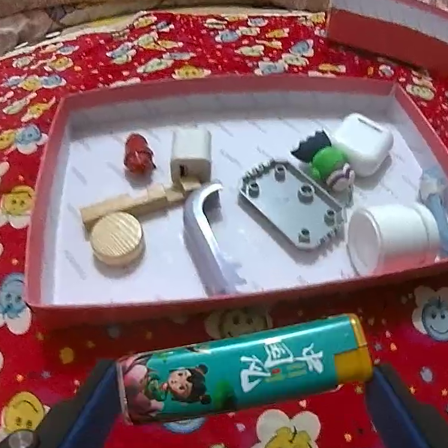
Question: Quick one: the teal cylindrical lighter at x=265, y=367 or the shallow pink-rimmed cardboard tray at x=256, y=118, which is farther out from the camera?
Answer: The shallow pink-rimmed cardboard tray.

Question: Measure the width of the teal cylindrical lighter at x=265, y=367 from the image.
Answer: Roughly 0.022 metres.

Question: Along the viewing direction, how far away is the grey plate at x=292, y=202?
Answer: Roughly 0.229 metres.

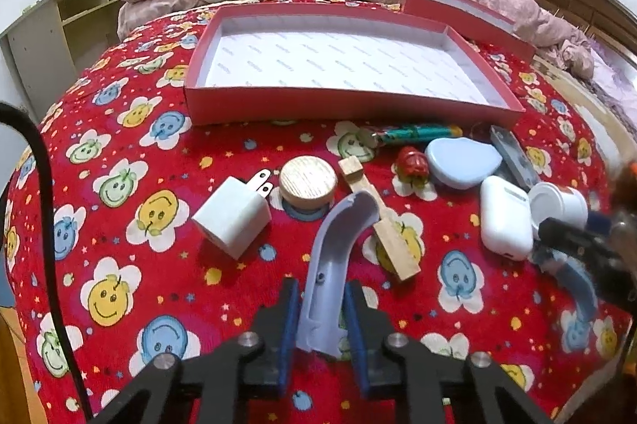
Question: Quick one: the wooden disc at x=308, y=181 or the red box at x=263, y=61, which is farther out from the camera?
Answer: The red box.

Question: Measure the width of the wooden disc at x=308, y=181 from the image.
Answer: Roughly 0.030 metres.

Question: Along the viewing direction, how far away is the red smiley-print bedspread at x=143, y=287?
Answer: Roughly 0.119 metres.

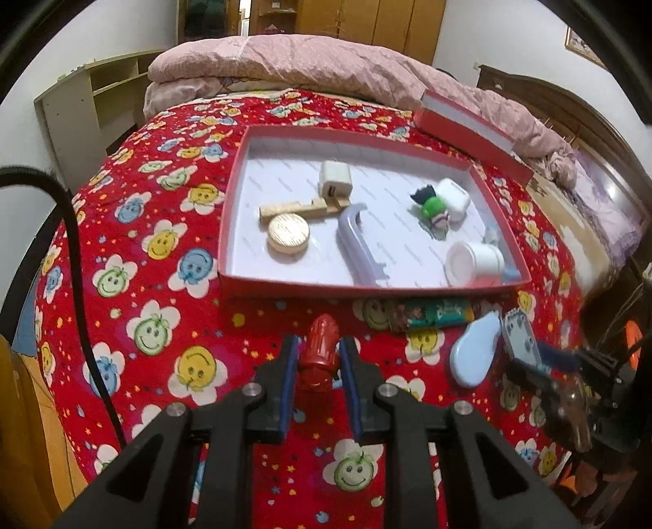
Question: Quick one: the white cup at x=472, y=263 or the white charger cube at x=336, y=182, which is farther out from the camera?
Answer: The white charger cube.

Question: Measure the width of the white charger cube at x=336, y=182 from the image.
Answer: Roughly 0.026 metres.

